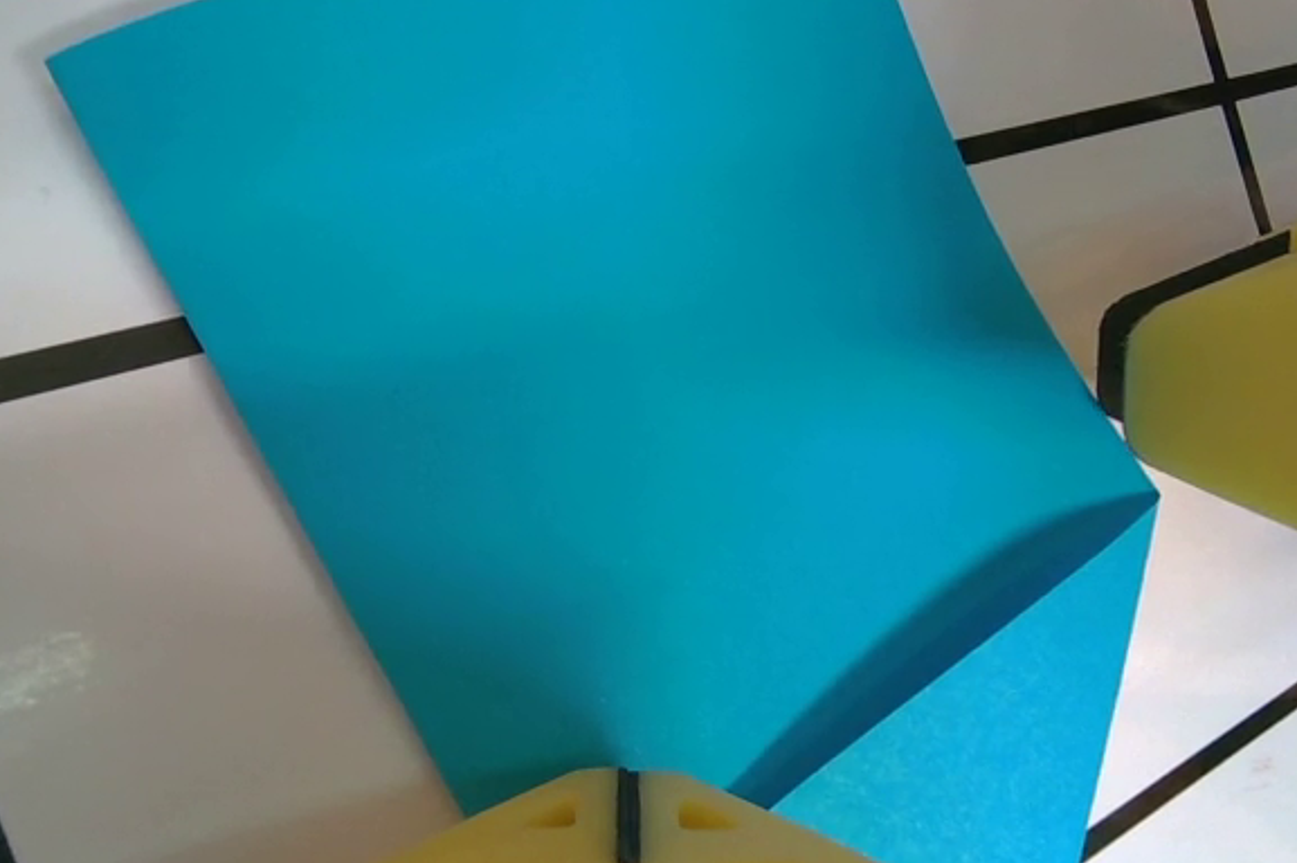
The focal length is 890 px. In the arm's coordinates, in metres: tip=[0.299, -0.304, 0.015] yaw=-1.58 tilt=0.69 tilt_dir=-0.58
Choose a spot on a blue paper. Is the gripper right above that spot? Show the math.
Blue paper: at (673, 421)
Going straight down, the gripper lands at: (611, 806)
Error right in the picture ≈ 0.008 m
Error up in the picture ≈ 0.043 m
Picture right, in the arm's axes = (cos(yaw), sin(yaw)) = (cos(-1.58), sin(-1.58)) = (-0.009, -1.000)
Picture up, in the arm's axes = (-sin(yaw), cos(yaw)) = (1.000, -0.009)
Move = error right × picture right + error up × picture up = 0.008 × (-0.009, -1.000) + 0.043 × (1.000, -0.009) = (0.043, -0.008) m
Target = tip + move = (0.299, -0.304) + (0.043, -0.008) = (0.342, -0.312) m
Length of the move = √(0.043² + (-0.008)²) = 0.044 m
Lined up (within 0.02 m)? 0.044 ≥ 0.02, so no
